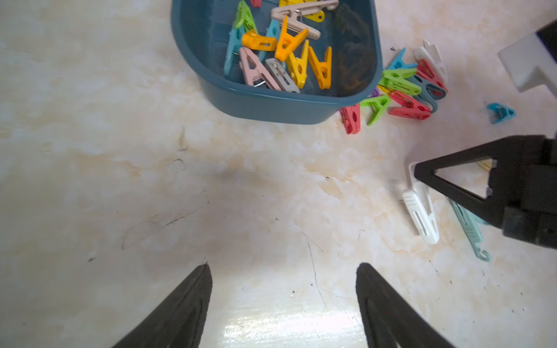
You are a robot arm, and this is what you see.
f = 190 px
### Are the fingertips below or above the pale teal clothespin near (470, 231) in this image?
Below

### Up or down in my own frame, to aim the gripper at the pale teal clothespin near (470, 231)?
Down

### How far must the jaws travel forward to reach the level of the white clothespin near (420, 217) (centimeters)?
9.9cm

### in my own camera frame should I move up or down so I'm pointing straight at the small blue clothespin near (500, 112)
Up

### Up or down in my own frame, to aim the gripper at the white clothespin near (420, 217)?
Down

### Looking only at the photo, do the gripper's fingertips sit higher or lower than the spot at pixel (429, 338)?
Higher

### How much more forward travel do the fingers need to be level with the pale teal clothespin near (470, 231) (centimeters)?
10.8cm

